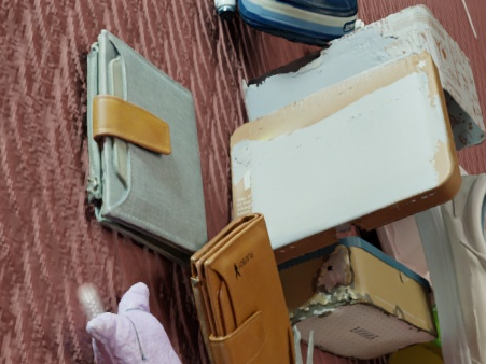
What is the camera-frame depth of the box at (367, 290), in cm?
82.0
